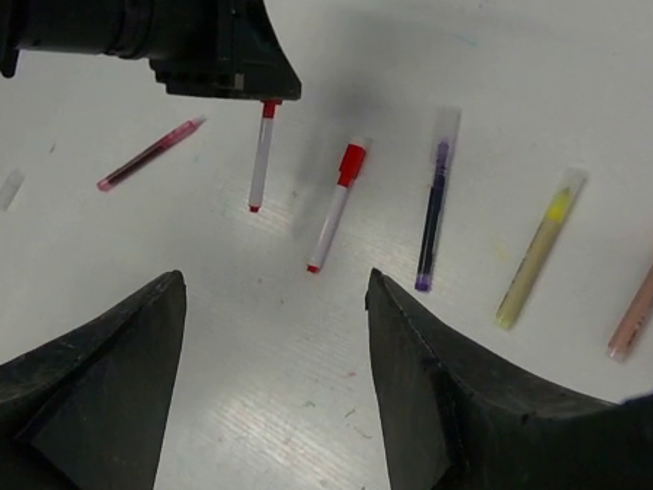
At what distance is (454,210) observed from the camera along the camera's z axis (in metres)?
0.425

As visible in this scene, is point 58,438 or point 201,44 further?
point 201,44

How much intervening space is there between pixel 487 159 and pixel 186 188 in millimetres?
255

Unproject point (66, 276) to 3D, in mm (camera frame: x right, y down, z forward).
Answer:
(-245, 30, 525)

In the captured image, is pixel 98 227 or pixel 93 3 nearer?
pixel 93 3

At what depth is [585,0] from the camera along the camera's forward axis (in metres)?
0.425

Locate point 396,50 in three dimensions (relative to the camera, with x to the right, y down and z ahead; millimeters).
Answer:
(57, -160, 465)

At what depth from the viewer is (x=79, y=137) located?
0.555 m

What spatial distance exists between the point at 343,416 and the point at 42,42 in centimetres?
31.0

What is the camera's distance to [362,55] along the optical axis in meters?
0.474

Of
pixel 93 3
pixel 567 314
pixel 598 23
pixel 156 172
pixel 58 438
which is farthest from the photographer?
pixel 156 172

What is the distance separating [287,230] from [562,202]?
0.204 m

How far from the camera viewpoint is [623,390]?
370 millimetres

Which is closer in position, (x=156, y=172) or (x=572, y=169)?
(x=572, y=169)

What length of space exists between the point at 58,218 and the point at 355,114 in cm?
30.6

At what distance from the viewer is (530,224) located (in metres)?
0.406

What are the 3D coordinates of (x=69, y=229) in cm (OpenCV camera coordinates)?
(-24.8, -1.5, 53.5)

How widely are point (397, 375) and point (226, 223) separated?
1.286ft

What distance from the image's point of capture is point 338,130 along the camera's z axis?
0.467 metres

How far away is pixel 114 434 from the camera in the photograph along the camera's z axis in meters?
0.093

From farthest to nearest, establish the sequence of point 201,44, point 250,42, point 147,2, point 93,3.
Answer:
point 250,42 > point 201,44 > point 147,2 > point 93,3

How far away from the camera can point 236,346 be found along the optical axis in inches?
17.97

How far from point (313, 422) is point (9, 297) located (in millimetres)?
331
